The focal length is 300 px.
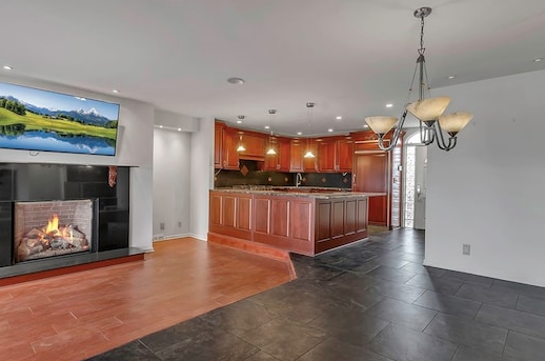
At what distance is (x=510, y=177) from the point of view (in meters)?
3.36

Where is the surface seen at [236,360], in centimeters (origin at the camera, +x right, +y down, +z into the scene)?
(-24, 121, 201)

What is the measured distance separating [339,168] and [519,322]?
18.4 ft

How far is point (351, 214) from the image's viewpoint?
540 centimetres

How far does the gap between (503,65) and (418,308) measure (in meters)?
2.67

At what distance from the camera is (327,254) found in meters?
4.66

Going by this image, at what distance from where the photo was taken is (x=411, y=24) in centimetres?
227

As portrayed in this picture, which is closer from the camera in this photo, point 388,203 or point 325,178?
point 388,203

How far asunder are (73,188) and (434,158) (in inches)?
202

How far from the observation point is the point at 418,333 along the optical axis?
2.29m

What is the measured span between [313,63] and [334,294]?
7.96 ft

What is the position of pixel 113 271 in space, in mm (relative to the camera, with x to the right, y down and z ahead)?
(-2226, 1267, 4226)

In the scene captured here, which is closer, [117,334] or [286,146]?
[117,334]

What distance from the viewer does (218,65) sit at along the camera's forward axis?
3237 mm

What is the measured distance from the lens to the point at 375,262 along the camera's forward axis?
418 centimetres

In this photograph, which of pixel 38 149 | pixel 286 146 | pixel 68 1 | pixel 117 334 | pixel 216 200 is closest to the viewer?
pixel 68 1

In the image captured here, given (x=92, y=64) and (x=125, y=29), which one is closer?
(x=125, y=29)

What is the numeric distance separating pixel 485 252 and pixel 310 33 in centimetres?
330

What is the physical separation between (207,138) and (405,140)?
4749mm

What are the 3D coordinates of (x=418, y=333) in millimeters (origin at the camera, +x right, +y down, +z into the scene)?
(1148, 1196, 2293)

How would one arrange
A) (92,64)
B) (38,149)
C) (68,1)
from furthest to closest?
(38,149)
(92,64)
(68,1)

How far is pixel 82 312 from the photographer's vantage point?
2920mm

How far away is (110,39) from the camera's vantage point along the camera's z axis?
2.68 m
